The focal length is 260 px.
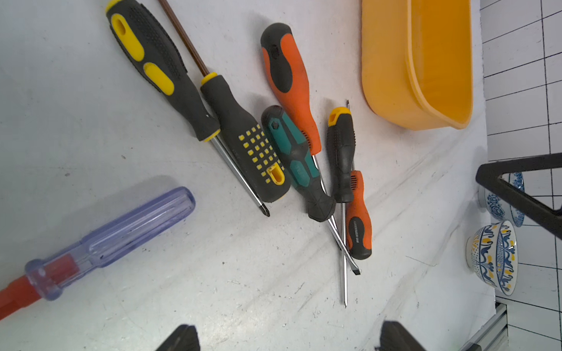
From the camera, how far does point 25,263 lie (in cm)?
12.3

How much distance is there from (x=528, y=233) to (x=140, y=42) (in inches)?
30.79

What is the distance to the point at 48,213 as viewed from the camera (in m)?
0.130

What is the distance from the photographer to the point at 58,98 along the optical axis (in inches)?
5.38

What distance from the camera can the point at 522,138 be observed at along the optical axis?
0.583 meters

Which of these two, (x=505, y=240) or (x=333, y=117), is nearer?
(x=333, y=117)

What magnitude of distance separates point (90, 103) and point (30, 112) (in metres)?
0.026

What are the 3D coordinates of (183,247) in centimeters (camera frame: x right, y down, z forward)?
(-6.5, 4.6, 16.9)

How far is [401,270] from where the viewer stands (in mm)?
335

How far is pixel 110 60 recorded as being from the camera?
0.152 m

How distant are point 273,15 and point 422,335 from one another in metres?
0.423

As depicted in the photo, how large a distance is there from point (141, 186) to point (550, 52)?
0.806 metres

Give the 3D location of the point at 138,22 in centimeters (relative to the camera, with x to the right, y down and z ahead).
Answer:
(-7.6, -7.6, 14.0)

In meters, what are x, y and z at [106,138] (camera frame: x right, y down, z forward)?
(-0.100, -0.019, 0.148)

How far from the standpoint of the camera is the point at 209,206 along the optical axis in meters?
0.182

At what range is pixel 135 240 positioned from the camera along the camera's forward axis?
14.0cm

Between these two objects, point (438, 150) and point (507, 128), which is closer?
point (438, 150)

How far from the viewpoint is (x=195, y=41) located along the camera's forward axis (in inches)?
7.30

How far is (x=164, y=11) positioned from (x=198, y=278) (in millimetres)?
169

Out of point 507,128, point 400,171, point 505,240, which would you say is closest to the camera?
point 400,171

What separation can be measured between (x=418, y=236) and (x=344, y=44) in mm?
263

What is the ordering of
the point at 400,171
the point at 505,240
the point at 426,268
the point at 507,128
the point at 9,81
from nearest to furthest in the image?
the point at 9,81 < the point at 400,171 < the point at 426,268 < the point at 505,240 < the point at 507,128

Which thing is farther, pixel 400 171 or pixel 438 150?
pixel 438 150
